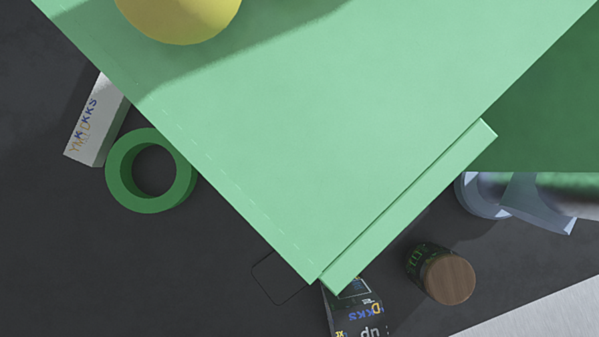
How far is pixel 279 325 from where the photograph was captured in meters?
0.687

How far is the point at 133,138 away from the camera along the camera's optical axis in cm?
63.4

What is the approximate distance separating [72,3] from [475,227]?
0.614m

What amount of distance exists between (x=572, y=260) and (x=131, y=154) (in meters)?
0.663

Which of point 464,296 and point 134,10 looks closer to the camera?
point 134,10

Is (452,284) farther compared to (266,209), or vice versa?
(452,284)

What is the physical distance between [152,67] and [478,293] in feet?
2.011

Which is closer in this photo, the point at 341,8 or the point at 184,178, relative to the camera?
the point at 341,8

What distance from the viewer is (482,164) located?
55.4cm

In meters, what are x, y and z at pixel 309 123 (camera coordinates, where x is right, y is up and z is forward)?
(0.006, 0.024, 0.253)

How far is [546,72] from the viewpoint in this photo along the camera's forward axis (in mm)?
378

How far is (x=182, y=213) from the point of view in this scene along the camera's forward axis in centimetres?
68.3

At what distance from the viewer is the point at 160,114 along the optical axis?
0.819 feet

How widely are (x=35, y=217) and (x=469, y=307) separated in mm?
646

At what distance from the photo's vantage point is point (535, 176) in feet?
1.683

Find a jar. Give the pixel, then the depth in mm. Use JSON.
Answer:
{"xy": [440, 273], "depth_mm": 591}

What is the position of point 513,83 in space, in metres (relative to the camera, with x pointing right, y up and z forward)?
(0.196, 0.077, 0.431)

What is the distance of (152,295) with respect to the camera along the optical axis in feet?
2.234
